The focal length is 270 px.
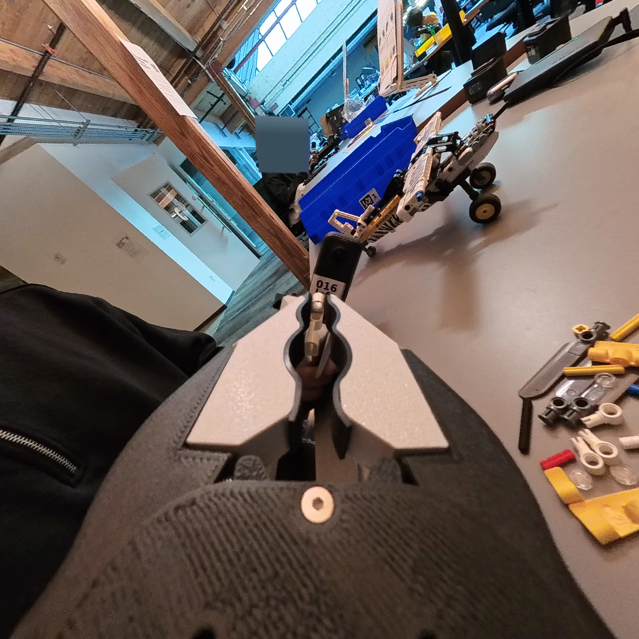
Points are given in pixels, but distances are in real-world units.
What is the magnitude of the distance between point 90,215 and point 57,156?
0.688 m

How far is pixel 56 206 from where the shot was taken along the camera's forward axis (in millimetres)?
3475

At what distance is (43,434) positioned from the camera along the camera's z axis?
221 mm

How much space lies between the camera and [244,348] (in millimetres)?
94

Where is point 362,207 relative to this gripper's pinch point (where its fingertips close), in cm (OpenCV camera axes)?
(9.3, -22.6, 42.2)

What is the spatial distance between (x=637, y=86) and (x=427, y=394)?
1.575 ft

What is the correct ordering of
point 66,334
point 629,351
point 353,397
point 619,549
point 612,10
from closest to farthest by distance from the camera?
point 353,397 → point 619,549 → point 629,351 → point 66,334 → point 612,10

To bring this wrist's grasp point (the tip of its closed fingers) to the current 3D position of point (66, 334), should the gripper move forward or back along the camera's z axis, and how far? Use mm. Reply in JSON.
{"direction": "forward", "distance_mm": 137}

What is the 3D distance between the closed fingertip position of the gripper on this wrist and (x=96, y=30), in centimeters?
230.4

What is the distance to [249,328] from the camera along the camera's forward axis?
291.1 centimetres

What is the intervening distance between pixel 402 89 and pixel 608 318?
4.305 ft

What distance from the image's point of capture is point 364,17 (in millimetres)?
4687

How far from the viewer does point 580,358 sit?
0.517 feet

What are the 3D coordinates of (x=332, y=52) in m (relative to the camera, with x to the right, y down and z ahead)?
(0.244, -4.973, 4.986)

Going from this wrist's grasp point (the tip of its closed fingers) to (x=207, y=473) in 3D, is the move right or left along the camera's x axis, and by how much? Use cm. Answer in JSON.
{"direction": "left", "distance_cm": 2.4}

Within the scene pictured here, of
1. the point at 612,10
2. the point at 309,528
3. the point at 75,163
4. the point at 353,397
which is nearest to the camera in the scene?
the point at 309,528

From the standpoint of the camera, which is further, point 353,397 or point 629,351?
point 629,351

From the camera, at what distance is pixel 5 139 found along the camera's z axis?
122.77 inches

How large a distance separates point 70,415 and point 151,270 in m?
4.459

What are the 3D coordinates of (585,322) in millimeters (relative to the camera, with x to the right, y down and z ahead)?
(170, 2, 171)

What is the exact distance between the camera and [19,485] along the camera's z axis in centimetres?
18.9

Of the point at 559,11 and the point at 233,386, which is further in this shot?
the point at 559,11

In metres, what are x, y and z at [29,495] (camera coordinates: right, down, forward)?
(-0.205, 0.124, 0.189)

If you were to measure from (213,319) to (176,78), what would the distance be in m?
4.407

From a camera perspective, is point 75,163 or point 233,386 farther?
point 75,163

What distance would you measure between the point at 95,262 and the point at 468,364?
16.465 ft

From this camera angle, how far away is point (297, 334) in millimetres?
102
